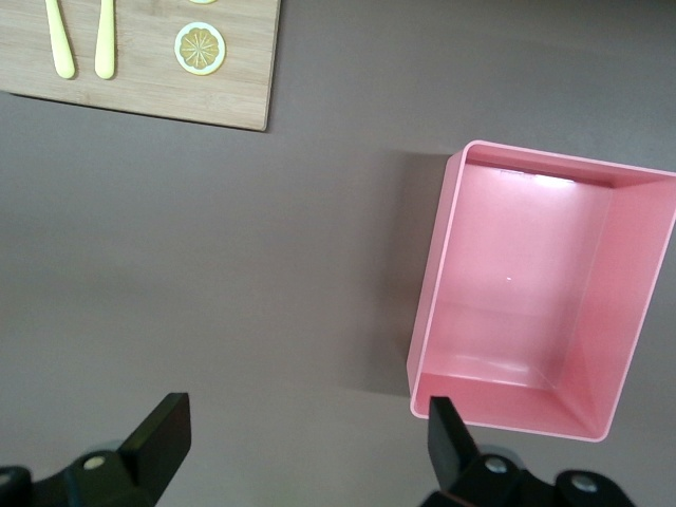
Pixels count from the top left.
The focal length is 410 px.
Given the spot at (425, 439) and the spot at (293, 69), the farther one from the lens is the spot at (425, 439).
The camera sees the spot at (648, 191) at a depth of 19.0 in.
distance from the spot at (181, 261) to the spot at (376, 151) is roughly 11.7 in
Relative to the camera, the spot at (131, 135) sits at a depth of 20.4 in.
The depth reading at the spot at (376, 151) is 20.6 in.
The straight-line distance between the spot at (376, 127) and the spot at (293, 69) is 4.9 in.
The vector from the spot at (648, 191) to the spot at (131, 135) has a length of 25.1 in.
